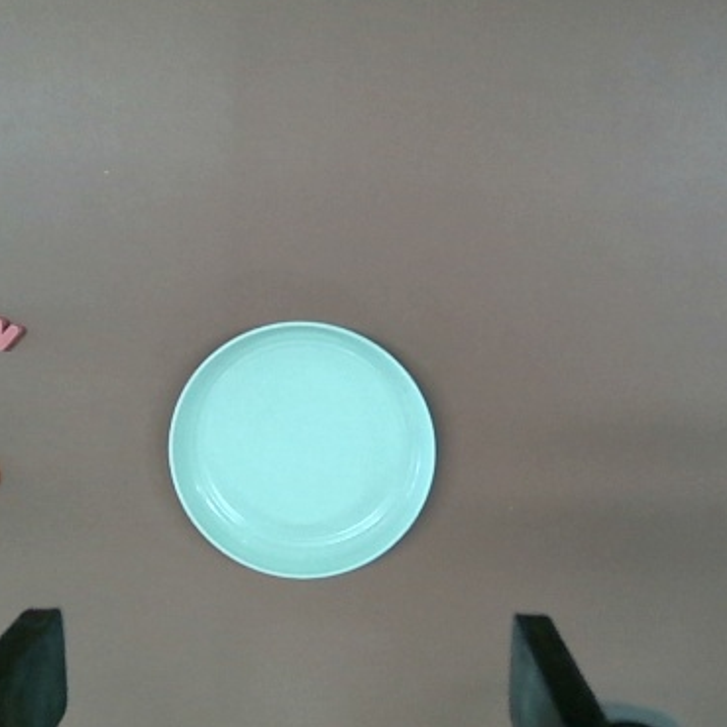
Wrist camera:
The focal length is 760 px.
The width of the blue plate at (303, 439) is 19.8cm.
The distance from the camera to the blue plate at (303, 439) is 58.4cm.
